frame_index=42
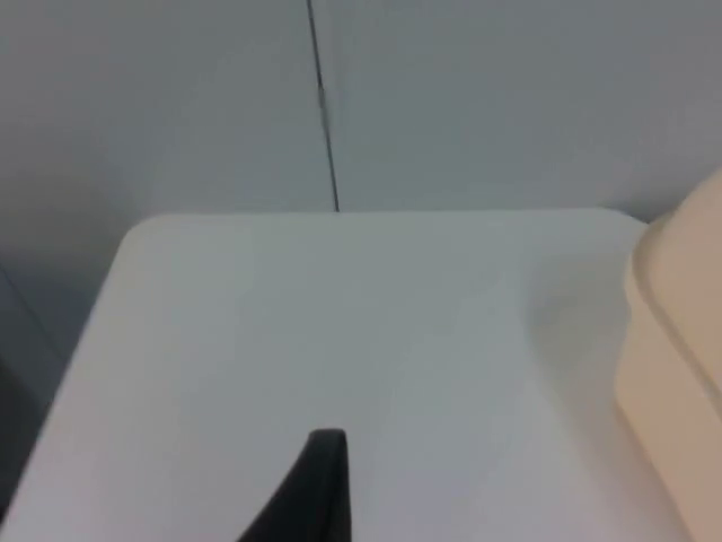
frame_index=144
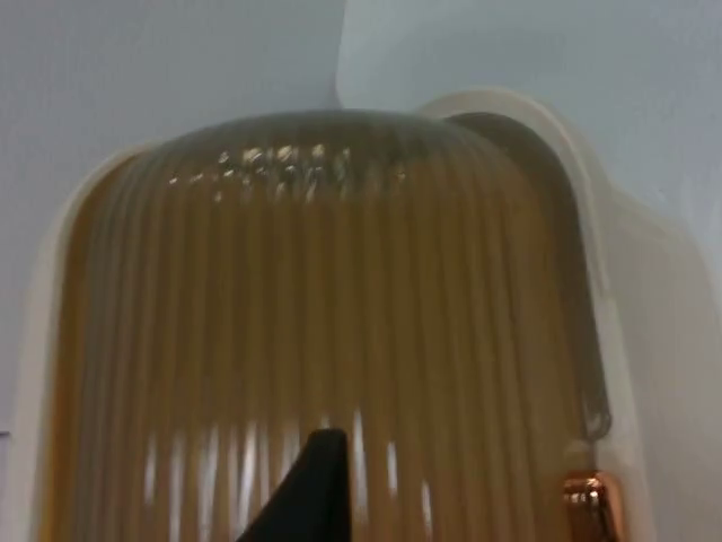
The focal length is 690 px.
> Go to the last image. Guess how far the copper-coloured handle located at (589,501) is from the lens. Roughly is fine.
About 0.19 meters.
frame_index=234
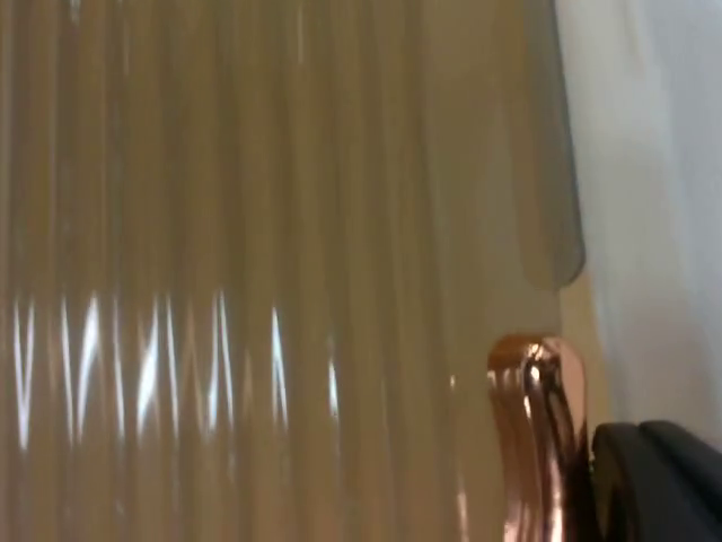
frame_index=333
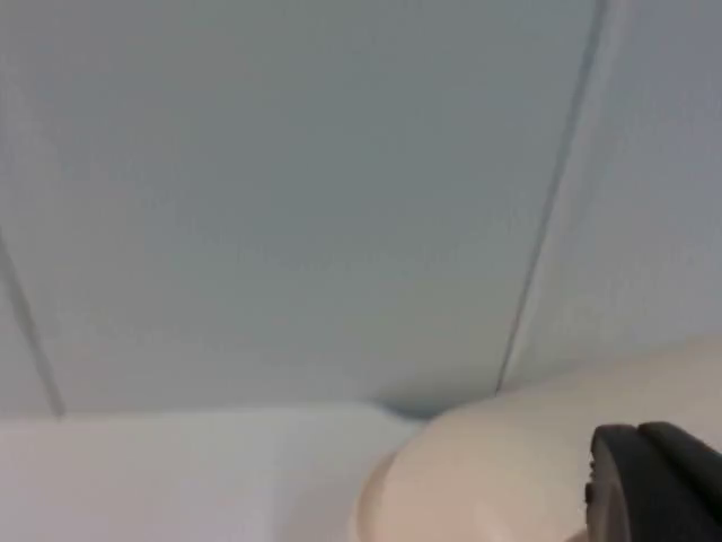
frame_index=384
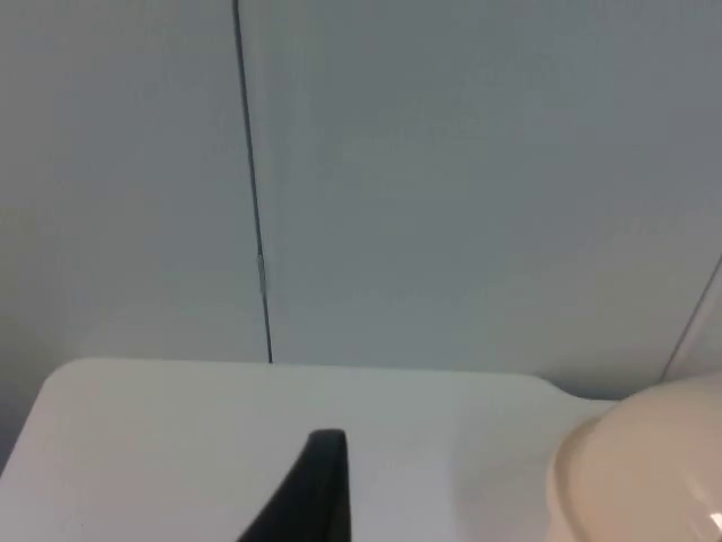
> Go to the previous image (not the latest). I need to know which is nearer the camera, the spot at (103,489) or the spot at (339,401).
The spot at (103,489).
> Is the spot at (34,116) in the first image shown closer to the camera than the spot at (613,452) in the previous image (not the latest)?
No.
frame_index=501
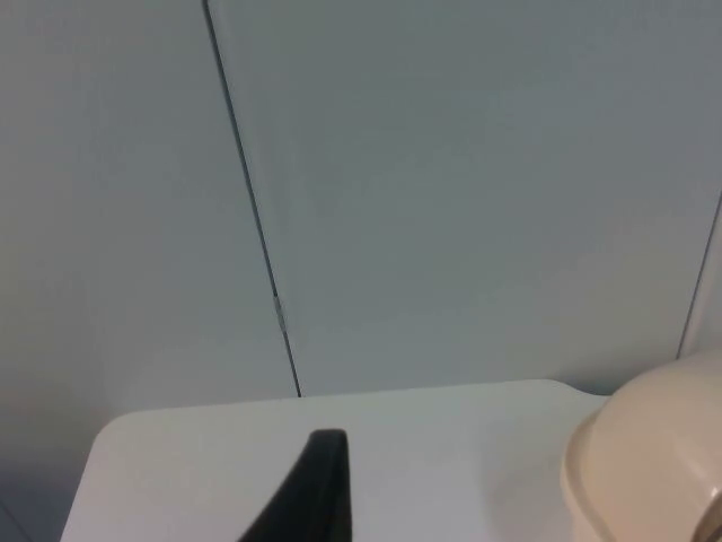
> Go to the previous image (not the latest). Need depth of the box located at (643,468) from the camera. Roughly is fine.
About 0.40 meters.
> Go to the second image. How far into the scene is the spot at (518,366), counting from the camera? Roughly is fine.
About 0.20 meters.
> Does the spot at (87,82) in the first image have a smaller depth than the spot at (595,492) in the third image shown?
No.
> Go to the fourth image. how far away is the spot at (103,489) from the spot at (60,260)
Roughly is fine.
About 0.19 meters.
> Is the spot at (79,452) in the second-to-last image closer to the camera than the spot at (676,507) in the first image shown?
No.
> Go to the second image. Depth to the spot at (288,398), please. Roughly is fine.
About 0.19 meters.
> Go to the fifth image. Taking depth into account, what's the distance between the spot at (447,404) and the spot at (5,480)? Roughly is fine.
About 0.40 meters.
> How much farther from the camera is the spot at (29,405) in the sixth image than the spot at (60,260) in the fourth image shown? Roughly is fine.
0.24 meters.
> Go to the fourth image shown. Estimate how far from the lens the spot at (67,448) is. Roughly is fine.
About 0.58 meters.
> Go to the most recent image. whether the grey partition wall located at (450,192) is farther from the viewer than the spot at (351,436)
No.
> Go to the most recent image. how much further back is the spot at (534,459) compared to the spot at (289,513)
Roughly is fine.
About 0.57 meters.
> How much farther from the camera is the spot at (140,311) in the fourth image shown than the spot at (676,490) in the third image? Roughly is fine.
0.45 meters.
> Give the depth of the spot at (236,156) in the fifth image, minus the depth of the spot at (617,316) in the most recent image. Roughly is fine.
-0.15 meters.
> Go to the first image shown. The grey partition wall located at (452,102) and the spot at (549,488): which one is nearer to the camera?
The spot at (549,488).
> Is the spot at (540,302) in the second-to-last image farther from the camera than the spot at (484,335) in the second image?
Yes.
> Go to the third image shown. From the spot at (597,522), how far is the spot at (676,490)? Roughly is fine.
About 0.03 meters.
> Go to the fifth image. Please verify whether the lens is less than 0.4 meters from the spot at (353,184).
No.
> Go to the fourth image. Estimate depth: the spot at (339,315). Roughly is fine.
About 0.57 meters.
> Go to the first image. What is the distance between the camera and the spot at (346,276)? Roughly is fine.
About 0.64 meters.
